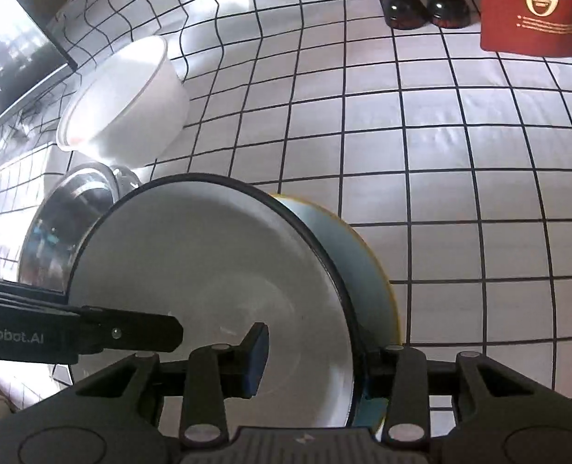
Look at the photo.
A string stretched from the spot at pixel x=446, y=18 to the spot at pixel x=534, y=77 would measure ten centimetres.
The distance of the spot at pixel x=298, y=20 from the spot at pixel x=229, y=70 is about nine centimetres.
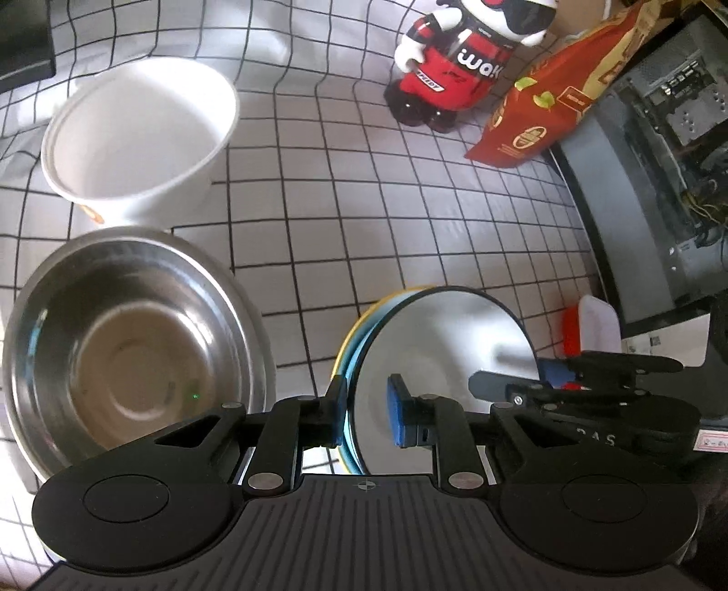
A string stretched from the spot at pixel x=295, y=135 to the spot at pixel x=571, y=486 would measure thirty-three centimetres.
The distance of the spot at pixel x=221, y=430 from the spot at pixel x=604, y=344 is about forty-eight centimetres.
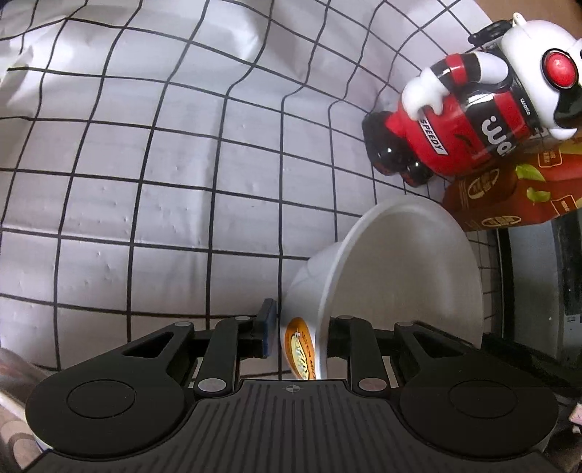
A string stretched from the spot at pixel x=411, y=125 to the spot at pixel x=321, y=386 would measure twenty-one centimetres.
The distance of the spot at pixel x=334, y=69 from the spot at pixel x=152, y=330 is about twenty-three centimetres.
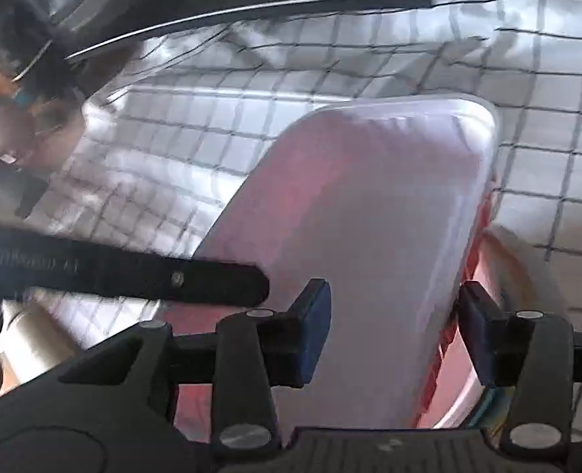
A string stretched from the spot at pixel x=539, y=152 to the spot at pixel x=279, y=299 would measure twenty-five centimetres.
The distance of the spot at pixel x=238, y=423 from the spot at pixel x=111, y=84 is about eighty-nine centimetres.
